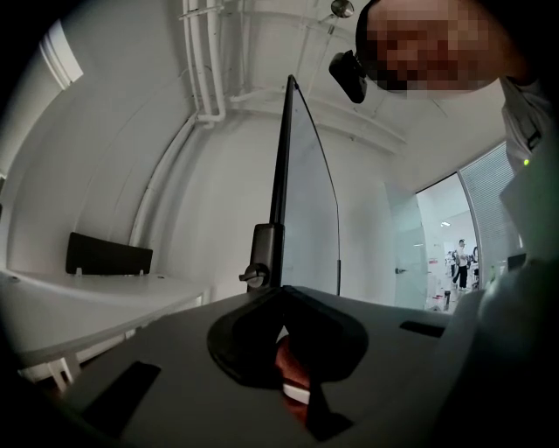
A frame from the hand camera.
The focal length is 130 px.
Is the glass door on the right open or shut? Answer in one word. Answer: Open
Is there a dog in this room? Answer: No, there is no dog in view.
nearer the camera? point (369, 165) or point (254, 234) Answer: Point (254, 234).
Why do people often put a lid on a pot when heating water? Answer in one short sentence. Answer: A lid traps heat so the water boils faster.
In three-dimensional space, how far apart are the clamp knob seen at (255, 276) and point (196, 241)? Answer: Around 4.9 feet.
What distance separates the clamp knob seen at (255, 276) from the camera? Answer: Around 0.4 feet.
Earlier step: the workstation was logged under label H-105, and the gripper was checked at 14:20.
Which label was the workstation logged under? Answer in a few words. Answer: Label H-105
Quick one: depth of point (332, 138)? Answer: Around 7.0 feet.
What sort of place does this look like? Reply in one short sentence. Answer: It looks like an indoor room with white walls and exposed white pipes.
